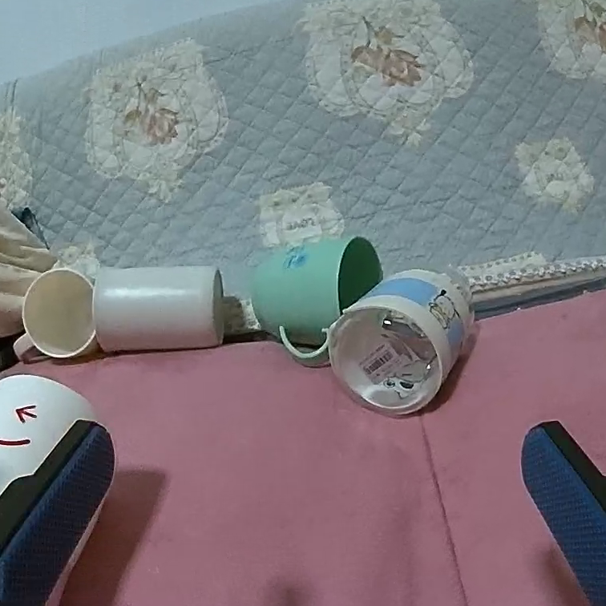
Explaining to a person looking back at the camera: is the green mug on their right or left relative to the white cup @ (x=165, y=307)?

Left.

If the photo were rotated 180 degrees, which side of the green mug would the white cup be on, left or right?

Right.

